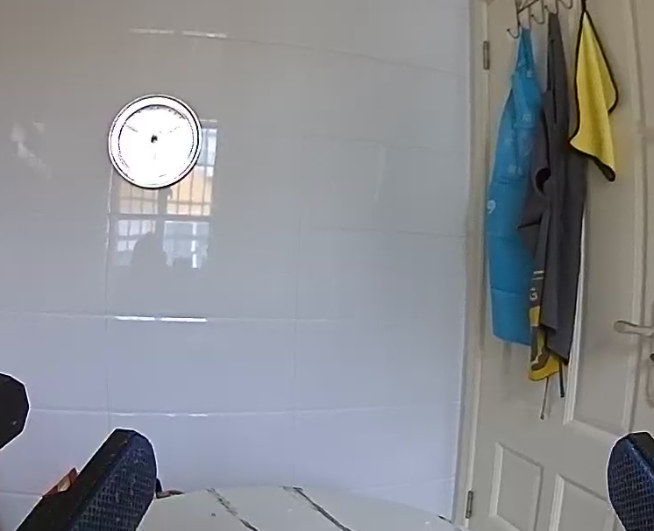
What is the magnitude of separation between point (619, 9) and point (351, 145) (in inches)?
36.89

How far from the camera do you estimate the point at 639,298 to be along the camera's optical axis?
3.500 ft

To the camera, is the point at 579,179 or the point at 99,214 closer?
the point at 579,179

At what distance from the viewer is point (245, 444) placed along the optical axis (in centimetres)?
169.0

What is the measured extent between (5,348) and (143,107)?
85.6 cm

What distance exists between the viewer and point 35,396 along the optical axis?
4.922 feet

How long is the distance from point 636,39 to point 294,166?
106.9cm

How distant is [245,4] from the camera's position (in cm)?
164.5

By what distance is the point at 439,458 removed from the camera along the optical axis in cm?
185.2

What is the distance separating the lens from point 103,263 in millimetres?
1556

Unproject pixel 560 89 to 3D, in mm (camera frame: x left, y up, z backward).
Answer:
(-599, 465, -1275)

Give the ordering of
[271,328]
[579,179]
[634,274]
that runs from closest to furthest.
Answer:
[634,274]
[579,179]
[271,328]

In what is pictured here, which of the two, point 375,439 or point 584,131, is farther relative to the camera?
point 375,439

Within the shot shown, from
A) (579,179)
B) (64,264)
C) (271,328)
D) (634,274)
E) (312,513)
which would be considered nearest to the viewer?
(312,513)

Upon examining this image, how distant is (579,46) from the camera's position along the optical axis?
118.5cm

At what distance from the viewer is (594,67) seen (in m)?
1.144

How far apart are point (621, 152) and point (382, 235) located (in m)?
0.840

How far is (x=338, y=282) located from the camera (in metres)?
1.747

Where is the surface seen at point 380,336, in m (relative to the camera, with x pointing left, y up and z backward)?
(-0.177, -0.233, -1.788)

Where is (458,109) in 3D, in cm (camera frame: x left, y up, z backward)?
(-46.0, 55.9, -184.0)

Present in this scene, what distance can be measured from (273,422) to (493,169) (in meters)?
1.055

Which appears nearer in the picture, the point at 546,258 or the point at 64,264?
the point at 546,258

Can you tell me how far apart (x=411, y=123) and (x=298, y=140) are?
15.64 inches
